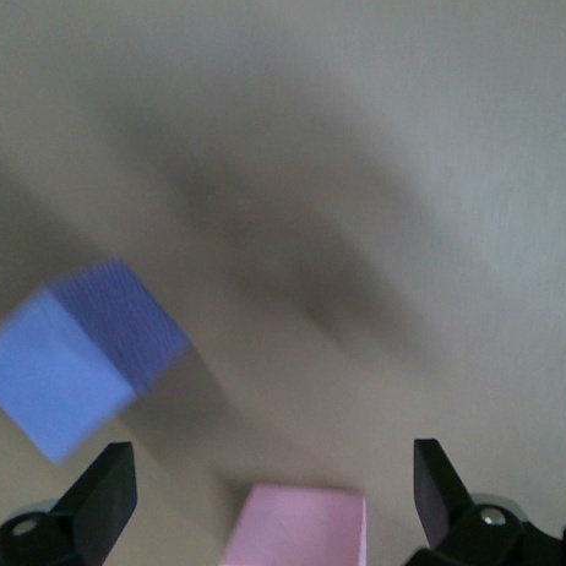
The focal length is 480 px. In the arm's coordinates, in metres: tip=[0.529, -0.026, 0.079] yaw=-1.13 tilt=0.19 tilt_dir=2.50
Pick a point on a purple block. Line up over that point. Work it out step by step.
Purple block: pixel (79, 352)
Where the gripper would land: (311, 356)
Offset right in the picture: about -0.090 m
Offset up in the picture: about 0.020 m
Picture right, in the arm's axes = (cos(yaw), sin(yaw)) = (cos(-1.13), sin(-1.13)) = (0.427, -0.904)
Picture up, in the arm's axes = (-sin(yaw), cos(yaw)) = (0.904, 0.427)
Move = offset right * picture right + offset up * picture up = -0.090 * (0.427, -0.904) + 0.020 * (0.904, 0.427) = (-0.020, 0.090) m
Target = tip + move = (0.529, -0.026) + (-0.020, 0.090) = (0.509, 0.064) m
Length of the move = sqrt((-0.020)^2 + 0.090^2) = 0.092 m
Lined up before the move (within 0.02 m)? 0.092 >= 0.02, so no
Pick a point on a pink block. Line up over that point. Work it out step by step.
Pink block: pixel (298, 529)
Where the gripper would land: (311, 356)
Offset right in the picture: about -0.003 m
Offset up in the picture: about -0.078 m
Picture right, in the arm's axes = (cos(yaw), sin(yaw)) = (cos(-1.13), sin(-1.13)) = (0.427, -0.904)
Picture up, in the arm's axes = (-sin(yaw), cos(yaw)) = (0.904, 0.427)
Move = offset right * picture right + offset up * picture up = -0.003 * (0.427, -0.904) + (-0.078) * (0.904, 0.427) = (-0.072, -0.031) m
Target = tip + move = (0.529, -0.026) + (-0.072, -0.031) = (0.457, -0.057) m
Length of the move = sqrt((-0.072)^2 + (-0.031)^2) = 0.078 m
Lined up before the move (within 0.02 m)? 0.078 >= 0.02, so no
